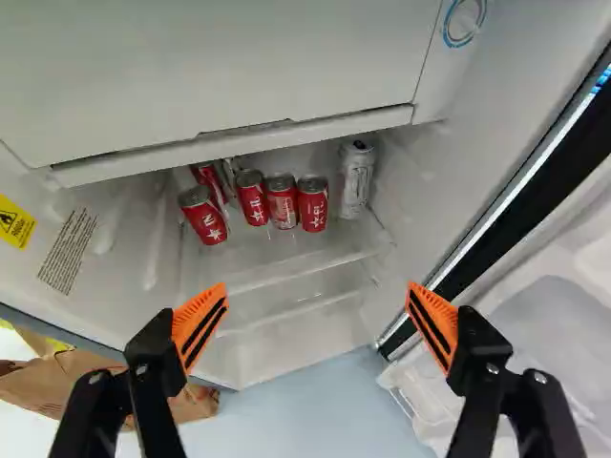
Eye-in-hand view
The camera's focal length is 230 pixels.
**Question:** Would the tilted can located at (202, 216) turn out narrow enough for fingers spreading to 8cm?
a) Yes
b) No
**Answer:** a)

**Question:** Given that the pale can located at (355, 179) won't move, must the tilted can located at (202, 216) go left or right to reach it?
a) left
b) right
**Answer:** b)

**Question:** Based on the image, is the pale can located at (355, 179) more than 2cm across?
a) Yes
b) No
**Answer:** a)

